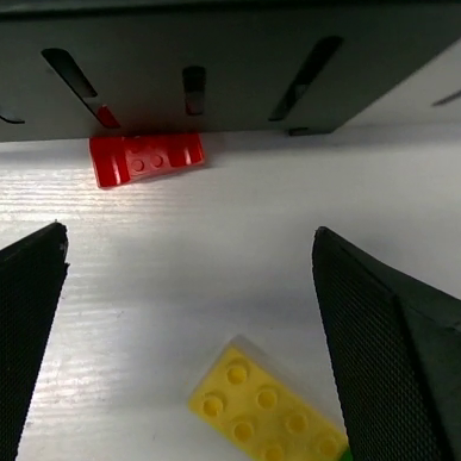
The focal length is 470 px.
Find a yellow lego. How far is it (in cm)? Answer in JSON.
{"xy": [265, 407], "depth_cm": 19.3}
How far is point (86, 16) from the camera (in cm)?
9.2
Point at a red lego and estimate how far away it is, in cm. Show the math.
Position in the image: (145, 159)
Edges: (94, 163), (203, 156)
Size in pixels = √((203 - 94)² + (163 - 156)²) = 109 px
True size ≈ 4.8 cm
Distance from the camera = focal length × true size / size in pixels = 470 × 4.8 / 109 = 20.7 cm
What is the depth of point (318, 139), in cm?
21.8
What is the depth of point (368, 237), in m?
0.213
